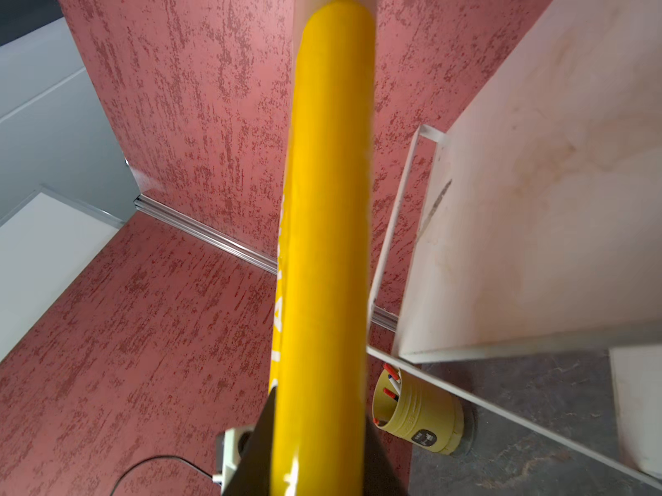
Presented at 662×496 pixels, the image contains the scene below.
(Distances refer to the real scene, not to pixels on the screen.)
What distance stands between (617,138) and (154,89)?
2.014 feet

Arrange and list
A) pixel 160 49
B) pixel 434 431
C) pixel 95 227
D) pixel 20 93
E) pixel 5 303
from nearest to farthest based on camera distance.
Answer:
pixel 160 49 < pixel 434 431 < pixel 5 303 < pixel 95 227 < pixel 20 93

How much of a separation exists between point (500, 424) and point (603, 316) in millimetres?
537

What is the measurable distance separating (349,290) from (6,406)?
2.890 feet

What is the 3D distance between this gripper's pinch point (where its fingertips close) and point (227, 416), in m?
0.686

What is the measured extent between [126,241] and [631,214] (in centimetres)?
94.8

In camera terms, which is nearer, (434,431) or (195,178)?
(434,431)

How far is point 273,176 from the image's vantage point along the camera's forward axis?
0.568 meters

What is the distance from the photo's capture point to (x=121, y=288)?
698 millimetres

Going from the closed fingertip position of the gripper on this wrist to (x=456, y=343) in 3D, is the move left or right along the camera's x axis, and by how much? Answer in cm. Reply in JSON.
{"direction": "right", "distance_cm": 6.6}

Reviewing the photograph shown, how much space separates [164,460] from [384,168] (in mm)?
718

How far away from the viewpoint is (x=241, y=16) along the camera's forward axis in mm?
356

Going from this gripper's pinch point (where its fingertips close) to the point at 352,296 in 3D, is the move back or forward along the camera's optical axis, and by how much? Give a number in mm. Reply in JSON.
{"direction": "back", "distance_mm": 36}

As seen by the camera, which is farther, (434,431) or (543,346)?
(434,431)

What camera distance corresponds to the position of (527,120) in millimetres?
155

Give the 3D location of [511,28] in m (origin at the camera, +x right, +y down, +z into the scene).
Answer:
(0.186, -0.215, 0.303)

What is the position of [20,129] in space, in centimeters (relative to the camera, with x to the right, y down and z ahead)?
(-161.8, -57.7, 130.3)

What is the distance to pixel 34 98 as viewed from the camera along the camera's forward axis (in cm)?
132.0

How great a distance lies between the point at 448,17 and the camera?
0.308 metres

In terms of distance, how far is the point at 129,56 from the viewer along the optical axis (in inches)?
17.44

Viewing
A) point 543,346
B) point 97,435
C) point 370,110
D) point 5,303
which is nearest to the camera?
point 370,110

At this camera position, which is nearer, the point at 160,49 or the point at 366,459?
the point at 366,459

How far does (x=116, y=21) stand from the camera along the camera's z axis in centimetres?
40.2

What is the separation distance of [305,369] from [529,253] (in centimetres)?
10.4

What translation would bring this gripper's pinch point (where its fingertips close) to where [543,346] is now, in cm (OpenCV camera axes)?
(7.9, -1.8, 0.5)

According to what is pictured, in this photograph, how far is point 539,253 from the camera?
11.2 cm

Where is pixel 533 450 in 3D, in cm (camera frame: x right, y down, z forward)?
(29.0, 27.4, 43.7)
